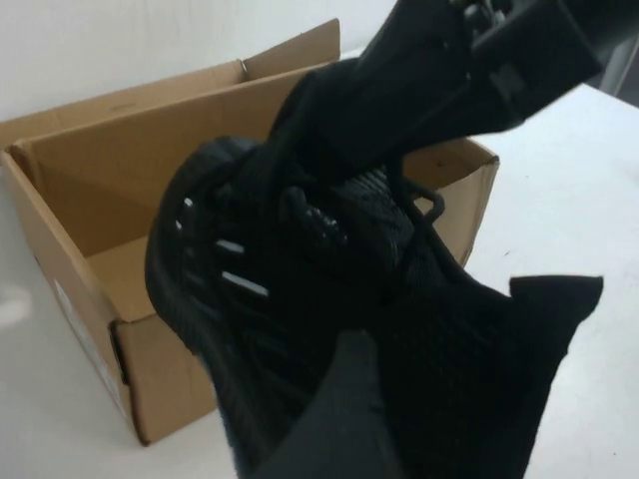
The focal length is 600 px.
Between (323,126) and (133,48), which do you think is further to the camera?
(133,48)

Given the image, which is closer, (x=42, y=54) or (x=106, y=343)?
(x=106, y=343)

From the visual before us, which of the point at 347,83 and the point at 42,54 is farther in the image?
the point at 42,54

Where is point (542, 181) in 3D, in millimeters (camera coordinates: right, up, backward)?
(248, 79, -668)

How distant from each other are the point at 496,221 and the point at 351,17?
0.418 meters

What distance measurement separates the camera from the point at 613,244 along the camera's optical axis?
1.940 ft

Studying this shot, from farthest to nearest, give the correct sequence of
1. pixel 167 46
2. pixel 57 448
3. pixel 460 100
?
pixel 167 46
pixel 57 448
pixel 460 100

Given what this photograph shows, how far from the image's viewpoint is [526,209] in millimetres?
628

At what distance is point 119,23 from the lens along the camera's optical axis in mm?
670

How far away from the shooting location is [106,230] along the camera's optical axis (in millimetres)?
535

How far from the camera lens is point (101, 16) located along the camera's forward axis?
653mm

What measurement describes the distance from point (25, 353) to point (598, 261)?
19.72 inches

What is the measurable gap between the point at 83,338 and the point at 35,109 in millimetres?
357

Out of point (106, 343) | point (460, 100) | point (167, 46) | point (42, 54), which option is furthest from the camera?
point (167, 46)

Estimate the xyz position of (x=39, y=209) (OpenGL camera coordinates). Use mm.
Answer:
(-180, 29, -397)

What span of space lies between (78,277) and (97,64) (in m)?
0.411

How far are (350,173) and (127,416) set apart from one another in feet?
0.866

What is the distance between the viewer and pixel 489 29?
17.6 cm

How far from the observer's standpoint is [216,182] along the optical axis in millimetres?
223

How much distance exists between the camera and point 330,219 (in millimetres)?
213

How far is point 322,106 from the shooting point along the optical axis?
20.1 cm

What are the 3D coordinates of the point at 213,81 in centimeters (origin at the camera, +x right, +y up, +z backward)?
(-12.2, 20.4, -72.4)

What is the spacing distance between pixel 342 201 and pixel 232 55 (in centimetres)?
62.5
